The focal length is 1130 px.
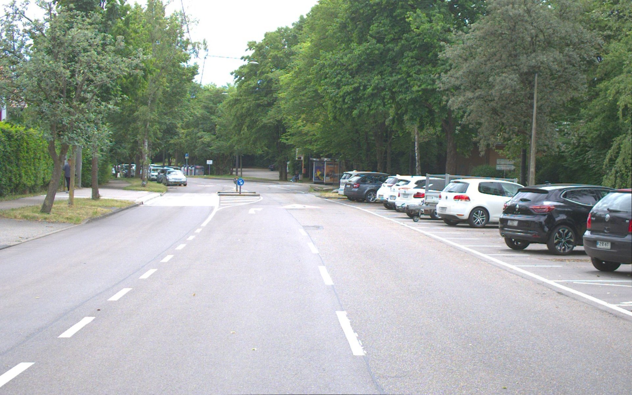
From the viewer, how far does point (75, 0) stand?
125 ft

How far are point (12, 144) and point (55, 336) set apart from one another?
3414cm

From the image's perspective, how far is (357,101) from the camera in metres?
54.4

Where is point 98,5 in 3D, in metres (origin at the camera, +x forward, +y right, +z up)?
(36.89, -7.04, 6.10)

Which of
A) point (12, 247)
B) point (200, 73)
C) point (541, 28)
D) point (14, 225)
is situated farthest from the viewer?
point (200, 73)

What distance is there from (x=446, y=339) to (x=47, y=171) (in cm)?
4269

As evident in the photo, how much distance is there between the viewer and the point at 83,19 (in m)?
37.5

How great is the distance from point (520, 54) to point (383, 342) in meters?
33.6

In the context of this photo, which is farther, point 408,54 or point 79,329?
point 408,54

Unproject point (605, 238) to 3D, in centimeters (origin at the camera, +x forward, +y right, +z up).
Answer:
(1825, 473, -72)

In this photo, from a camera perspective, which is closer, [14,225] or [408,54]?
[14,225]

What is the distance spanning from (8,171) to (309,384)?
121ft

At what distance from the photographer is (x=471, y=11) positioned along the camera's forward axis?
57734 mm

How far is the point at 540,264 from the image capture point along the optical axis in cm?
1996

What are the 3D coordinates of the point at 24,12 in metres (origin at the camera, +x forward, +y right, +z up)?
(30.80, -7.89, 4.91)

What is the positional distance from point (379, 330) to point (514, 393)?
3.25 metres

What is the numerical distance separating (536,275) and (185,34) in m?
62.9

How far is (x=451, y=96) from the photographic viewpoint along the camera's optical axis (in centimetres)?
5227

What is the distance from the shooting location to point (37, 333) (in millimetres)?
10787

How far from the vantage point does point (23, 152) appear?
45.8 metres

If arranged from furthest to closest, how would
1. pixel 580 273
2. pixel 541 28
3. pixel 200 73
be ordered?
pixel 200 73 → pixel 541 28 → pixel 580 273

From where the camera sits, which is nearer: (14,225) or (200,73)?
(14,225)

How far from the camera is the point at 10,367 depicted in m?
8.95
